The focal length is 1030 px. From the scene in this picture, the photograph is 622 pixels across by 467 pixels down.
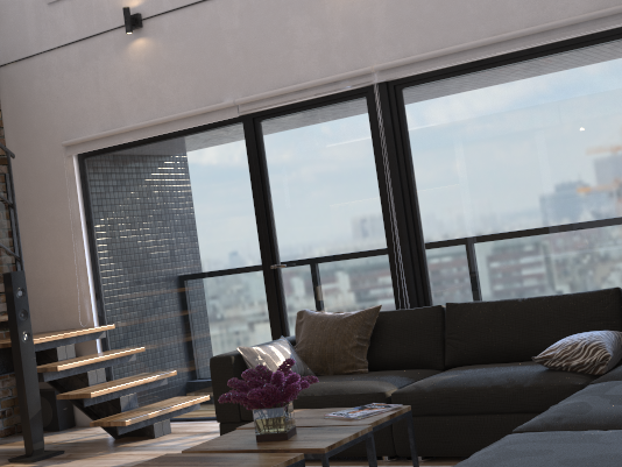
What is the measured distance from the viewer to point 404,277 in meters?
6.37

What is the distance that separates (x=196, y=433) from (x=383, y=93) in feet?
8.20

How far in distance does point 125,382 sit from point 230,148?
5.70ft

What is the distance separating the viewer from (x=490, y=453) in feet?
10.7

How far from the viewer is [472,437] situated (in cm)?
484

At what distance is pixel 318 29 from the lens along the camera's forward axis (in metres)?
6.55

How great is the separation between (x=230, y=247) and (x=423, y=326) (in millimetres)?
1826

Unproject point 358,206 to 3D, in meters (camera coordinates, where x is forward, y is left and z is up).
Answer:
(6.57, -0.30, 0.17)

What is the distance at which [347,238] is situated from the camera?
6.62 metres

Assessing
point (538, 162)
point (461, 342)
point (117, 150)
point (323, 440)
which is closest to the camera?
point (323, 440)

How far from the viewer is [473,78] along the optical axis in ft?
20.1

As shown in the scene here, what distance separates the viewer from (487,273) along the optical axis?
6155 mm

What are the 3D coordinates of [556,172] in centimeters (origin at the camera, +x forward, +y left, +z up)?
(591, -138, 34)

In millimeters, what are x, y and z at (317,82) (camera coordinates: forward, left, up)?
(6524, -39, 958)

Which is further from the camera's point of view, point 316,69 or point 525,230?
point 316,69

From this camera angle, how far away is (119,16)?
7393 mm

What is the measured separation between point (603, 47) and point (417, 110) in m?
1.16

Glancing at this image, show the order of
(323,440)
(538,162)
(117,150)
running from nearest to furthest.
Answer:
(323,440)
(538,162)
(117,150)

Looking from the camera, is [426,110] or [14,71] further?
[14,71]

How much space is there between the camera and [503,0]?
19.4ft

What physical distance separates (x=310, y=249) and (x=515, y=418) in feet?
7.72

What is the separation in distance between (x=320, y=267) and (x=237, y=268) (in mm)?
655
